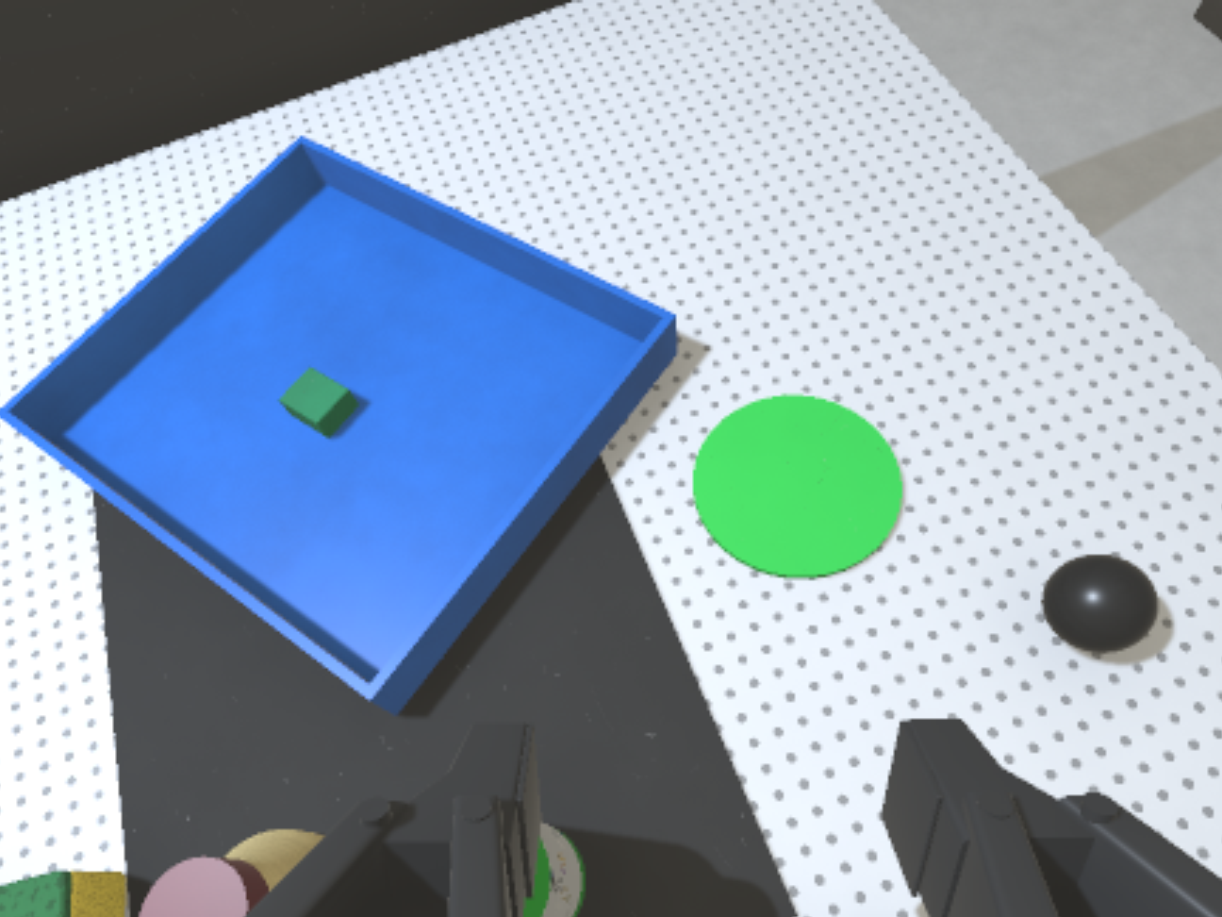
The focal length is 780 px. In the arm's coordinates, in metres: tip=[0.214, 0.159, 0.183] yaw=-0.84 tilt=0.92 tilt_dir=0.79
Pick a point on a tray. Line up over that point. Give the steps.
Tray: at (420, 442)
Spot straight below the gripper: (699, 838)
Error right in the picture ≈ -0.140 m
Error up in the picture ≈ 0.203 m
Picture right, in the arm's axes = (cos(yaw), sin(yaw)) = (cos(-0.84), sin(-0.84)) = (0.667, -0.745)
Picture up, in the arm's axes = (-sin(yaw), cos(yaw)) = (0.745, 0.667)
Move = error right × picture right + error up × picture up = -0.140 × (0.667, -0.745) + 0.203 × (0.745, 0.667) = (0.058, 0.240) m
Target = tip + move = (0.214, 0.159) + (0.058, 0.240) = (0.272, 0.399) m
Distance to move = √(0.058² + 0.240²) = 0.247 m
Lined up already (within 0.02 m)? 0.247 ≥ 0.02, so no
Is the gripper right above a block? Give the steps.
Block: at (318, 403)
Spot straight below the gripper: (699, 838)
Error right in the picture ≈ -0.193 m
Error up in the picture ≈ 0.222 m
Picture right, in the arm's axes = (cos(yaw), sin(yaw)) = (cos(-0.84), sin(-0.84)) = (0.667, -0.745)
Picture up, in the arm's axes = (-sin(yaw), cos(yaw)) = (0.745, 0.667)
Move = error right × picture right + error up × picture up = -0.193 × (0.667, -0.745) + 0.222 × (0.745, 0.667) = (0.037, 0.292) m
Target = tip + move = (0.214, 0.159) + (0.037, 0.292) = (0.251, 0.451) m
Distance to move = √(0.037² + 0.292²) = 0.294 m
Lined up (within 0.02 m)? 0.294 ≥ 0.02, so no
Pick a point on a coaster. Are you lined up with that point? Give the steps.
Coaster: at (796, 488)
Spot straight below the gripper: (699, 838)
Error right in the picture ≈ 0.058 m
Error up in the picture ≈ 0.165 m
Picture right, in the arm's axes = (cos(yaw), sin(yaw)) = (cos(-0.84), sin(-0.84)) = (0.667, -0.745)
Picture up, in the arm's axes = (-sin(yaw), cos(yaw)) = (0.745, 0.667)
Move = error right × picture right + error up × picture up = 0.058 × (0.667, -0.745) + 0.165 × (0.745, 0.667) = (0.162, 0.067) m
Target = tip + move = (0.214, 0.159) + (0.162, 0.067) = (0.376, 0.226) m
Distance to move = √(0.162² + 0.067²) = 0.175 m
Lined up (within 0.02 m)? 0.175 ≥ 0.02, so no
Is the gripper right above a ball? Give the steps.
Ball: at (1098, 604)
Spot straight below the gripper: (699, 838)
Error right in the picture ≈ 0.167 m
Error up in the picture ≈ 0.086 m
Picture right, in the arm's axes = (cos(yaw), sin(yaw)) = (cos(-0.84), sin(-0.84)) = (0.667, -0.745)
Picture up, in the arm's axes = (-sin(yaw), cos(yaw)) = (0.745, 0.667)
Move = error right × picture right + error up × picture up = 0.167 × (0.667, -0.745) + 0.086 × (0.745, 0.667) = (0.175, -0.067) m
Target = tip + move = (0.214, 0.159) + (0.175, -0.067) = (0.389, 0.092) m
Distance to move = √(0.175² + (-0.067)²) = 0.187 m
Lined up (within 0.02 m)? 0.187 ≥ 0.02, so no
